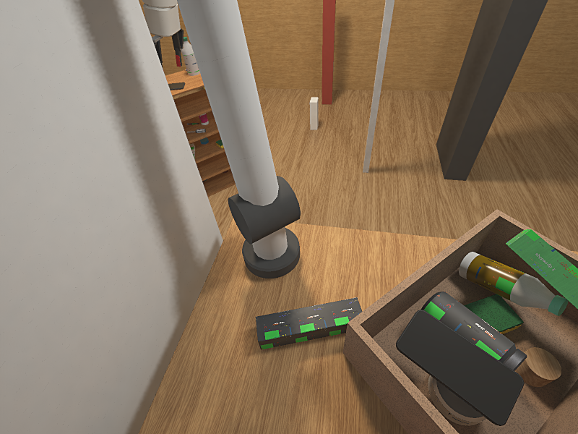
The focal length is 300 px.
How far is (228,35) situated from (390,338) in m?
0.539

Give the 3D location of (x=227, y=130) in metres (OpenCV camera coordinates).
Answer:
(-0.092, -0.130, 0.458)

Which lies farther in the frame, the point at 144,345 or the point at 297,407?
the point at 144,345

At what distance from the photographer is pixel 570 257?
50.1 centimetres

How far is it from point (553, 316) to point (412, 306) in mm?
245

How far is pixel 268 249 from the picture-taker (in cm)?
61.7

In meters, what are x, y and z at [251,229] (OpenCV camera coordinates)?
(-0.066, 0.022, 0.530)

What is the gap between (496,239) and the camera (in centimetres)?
59.8

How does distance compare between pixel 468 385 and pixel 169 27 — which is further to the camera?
pixel 169 27

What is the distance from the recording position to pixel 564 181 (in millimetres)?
1907

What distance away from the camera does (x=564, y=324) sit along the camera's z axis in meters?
0.540

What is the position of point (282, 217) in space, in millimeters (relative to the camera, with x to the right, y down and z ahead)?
(-11, 1, 555)

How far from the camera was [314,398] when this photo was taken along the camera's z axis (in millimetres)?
489

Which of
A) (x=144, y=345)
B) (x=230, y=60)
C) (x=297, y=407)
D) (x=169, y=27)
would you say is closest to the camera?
(x=230, y=60)

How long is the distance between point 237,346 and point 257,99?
42.6 centimetres

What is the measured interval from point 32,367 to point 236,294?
33.3 cm

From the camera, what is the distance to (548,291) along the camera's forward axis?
1.624ft

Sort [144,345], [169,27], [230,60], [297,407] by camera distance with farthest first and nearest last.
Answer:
[169,27]
[144,345]
[297,407]
[230,60]

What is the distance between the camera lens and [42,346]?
369 millimetres

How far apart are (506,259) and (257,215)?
0.496 m

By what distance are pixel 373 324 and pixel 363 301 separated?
0.351 ft

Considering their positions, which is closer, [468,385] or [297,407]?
[468,385]

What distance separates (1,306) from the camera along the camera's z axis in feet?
1.049
